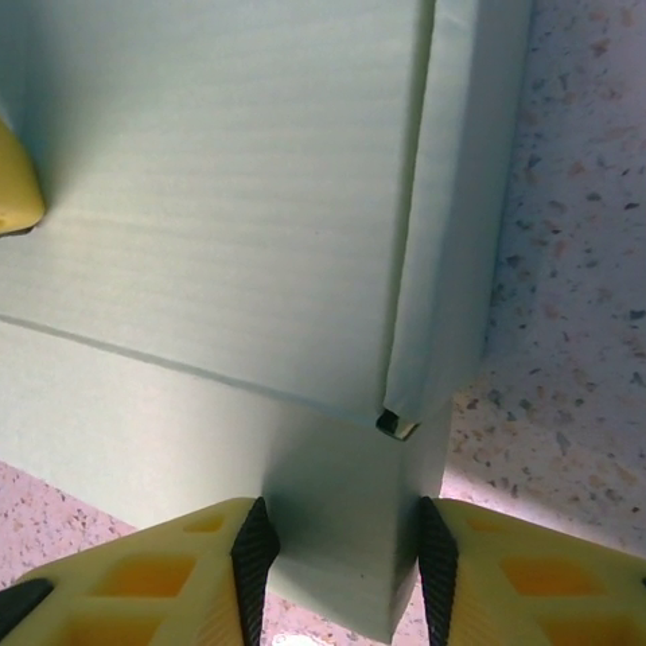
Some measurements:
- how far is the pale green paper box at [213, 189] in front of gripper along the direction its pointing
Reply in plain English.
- The fingertips would come level with the pale green paper box at [213, 189] after a forward move of 0.9 inches.
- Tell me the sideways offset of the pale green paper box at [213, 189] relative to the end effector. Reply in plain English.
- The lateral shift required before the jaws line up with the pale green paper box at [213, 189] is 0.9 inches to the left.
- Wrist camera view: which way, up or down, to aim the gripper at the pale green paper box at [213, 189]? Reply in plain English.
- To be aimed dead at the pale green paper box at [213, 189], I should move in my camera view up.
